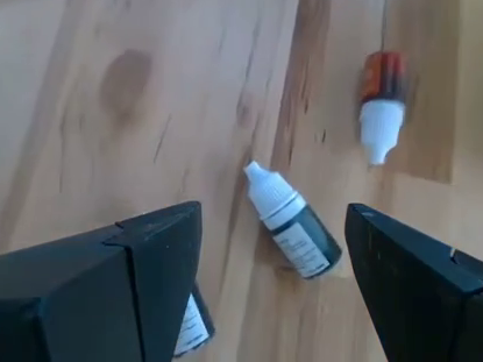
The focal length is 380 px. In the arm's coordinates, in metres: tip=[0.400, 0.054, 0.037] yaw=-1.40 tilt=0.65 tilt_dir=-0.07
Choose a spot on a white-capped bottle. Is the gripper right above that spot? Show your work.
White-capped bottle: at (304, 240)
Going straight down, the gripper lands at: (250, 228)
Error right in the image ≈ 0.016 m
Error up in the image ≈ -0.006 m
Image right, in the arm's axes = (cos(yaw), sin(yaw)) = (cos(-1.40), sin(-1.40)) = (0.170, -0.985)
Image up, in the arm's axes = (-sin(yaw), cos(yaw)) = (0.985, 0.170)
Move = error right × image right + error up × image up = 0.016 × (0.170, -0.985) + (-0.006) × (0.985, 0.170) = (-0.003, -0.017) m
Goal = tip + move = (0.400, 0.054) + (-0.003, -0.017) = (0.397, 0.037) m
Distance to move = √((-0.003)² + (-0.017)²) = 0.017 m
Lined up (within 0.02 m)? 0.017 < 0.02, so yes
